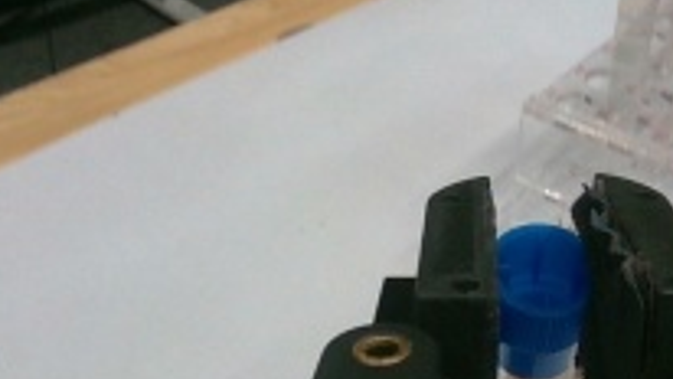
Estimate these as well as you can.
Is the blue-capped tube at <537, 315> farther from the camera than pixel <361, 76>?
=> nope
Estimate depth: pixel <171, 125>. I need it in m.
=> 0.405 m
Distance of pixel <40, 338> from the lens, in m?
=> 0.297 m
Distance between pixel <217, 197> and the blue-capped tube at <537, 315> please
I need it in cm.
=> 27.7 cm
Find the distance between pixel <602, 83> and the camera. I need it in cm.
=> 28.6 cm
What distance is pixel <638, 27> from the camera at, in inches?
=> 11.0 in
